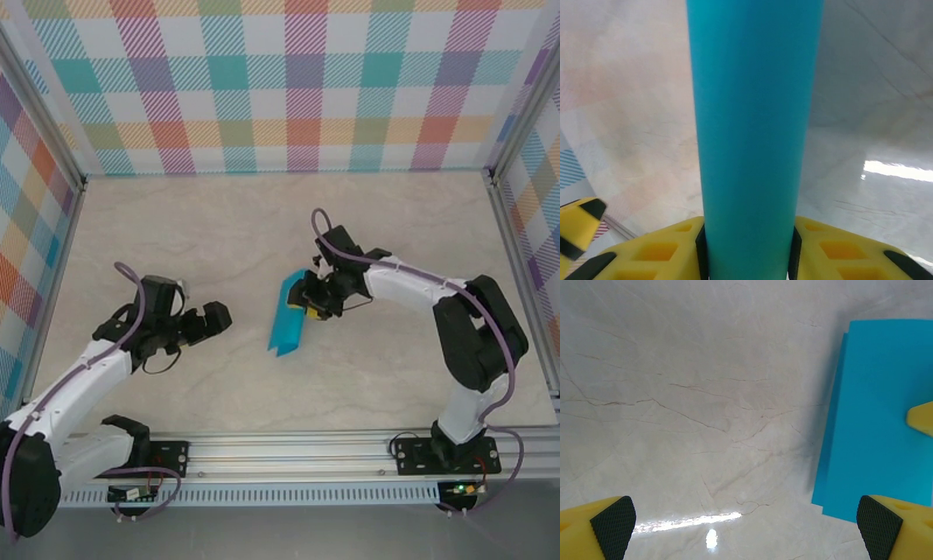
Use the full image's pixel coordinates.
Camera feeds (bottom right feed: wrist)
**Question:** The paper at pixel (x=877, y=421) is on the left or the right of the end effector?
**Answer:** Right.

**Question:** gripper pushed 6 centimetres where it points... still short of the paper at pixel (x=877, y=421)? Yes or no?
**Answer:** Yes.

